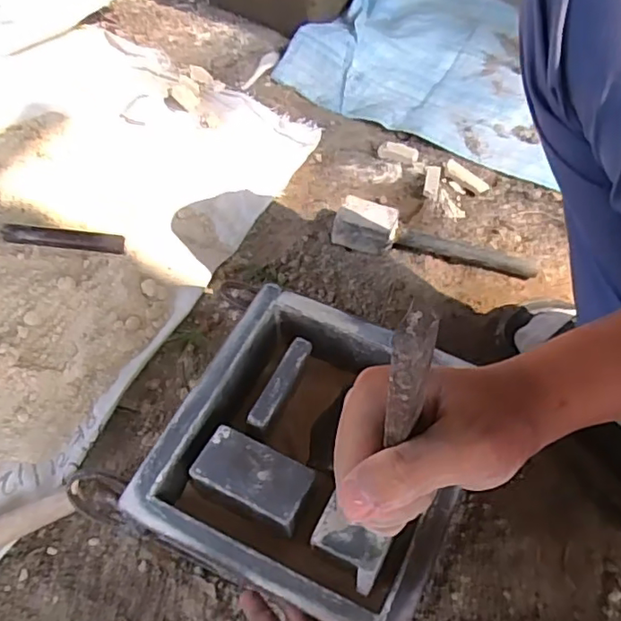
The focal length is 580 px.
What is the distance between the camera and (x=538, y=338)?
2.058 feet

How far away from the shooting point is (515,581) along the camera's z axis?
0.535m

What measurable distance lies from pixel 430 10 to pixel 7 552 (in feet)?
3.337

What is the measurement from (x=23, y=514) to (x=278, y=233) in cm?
43.3

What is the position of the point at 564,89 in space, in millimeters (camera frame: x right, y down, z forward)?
(164, -142, 368)

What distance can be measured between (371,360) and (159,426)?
0.242 m

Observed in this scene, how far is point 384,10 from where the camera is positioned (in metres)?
1.015

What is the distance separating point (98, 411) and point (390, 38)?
0.742 m

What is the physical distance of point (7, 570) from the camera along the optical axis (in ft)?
1.774

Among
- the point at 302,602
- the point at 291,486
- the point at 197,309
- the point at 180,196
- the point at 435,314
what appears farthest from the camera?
the point at 180,196

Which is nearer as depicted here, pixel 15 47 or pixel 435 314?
pixel 435 314

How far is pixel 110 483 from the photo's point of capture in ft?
1.669

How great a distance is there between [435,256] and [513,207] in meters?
0.153

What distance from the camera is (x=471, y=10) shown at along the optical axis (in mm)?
1015

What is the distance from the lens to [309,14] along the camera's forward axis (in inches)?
38.12

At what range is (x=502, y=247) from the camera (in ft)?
2.504

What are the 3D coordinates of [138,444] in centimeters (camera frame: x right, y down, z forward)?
(-17.8, 14.0, 61.1)

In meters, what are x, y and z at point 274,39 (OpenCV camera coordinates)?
(-0.058, -0.454, 0.994)

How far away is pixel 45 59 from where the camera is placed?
0.933m

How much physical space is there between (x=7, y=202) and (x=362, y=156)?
48.1 cm

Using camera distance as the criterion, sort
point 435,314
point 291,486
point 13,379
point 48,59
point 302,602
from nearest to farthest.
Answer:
1. point 435,314
2. point 302,602
3. point 291,486
4. point 13,379
5. point 48,59

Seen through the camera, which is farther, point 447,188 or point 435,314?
point 447,188

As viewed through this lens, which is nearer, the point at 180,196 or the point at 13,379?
the point at 13,379
